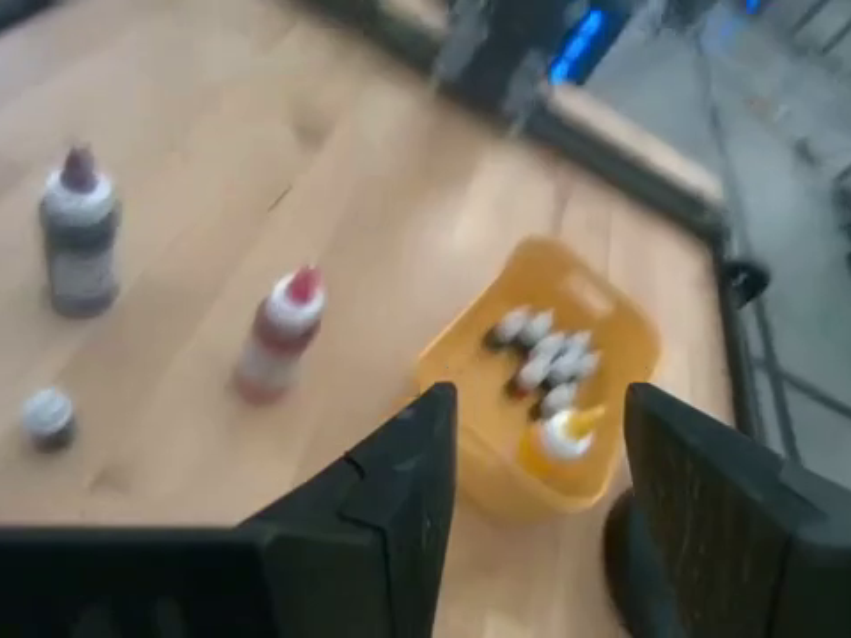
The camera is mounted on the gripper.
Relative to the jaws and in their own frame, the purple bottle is 20 cm left, 1 cm up and 18 cm forward.
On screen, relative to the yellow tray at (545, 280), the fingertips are lower.
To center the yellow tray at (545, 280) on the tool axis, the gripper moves 5 cm right and 9 cm down.
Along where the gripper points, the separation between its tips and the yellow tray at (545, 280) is 37 cm.
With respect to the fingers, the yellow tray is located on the right.
